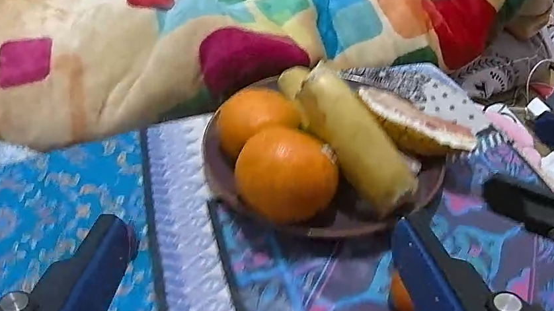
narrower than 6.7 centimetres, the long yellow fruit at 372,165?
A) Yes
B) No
A
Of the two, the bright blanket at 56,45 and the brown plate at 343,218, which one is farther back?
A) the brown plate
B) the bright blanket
B
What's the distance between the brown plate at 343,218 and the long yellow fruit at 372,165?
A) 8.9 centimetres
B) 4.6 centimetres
B
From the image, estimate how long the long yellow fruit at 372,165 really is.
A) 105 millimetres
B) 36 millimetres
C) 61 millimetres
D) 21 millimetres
A
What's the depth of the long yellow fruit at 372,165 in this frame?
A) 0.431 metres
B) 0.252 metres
B
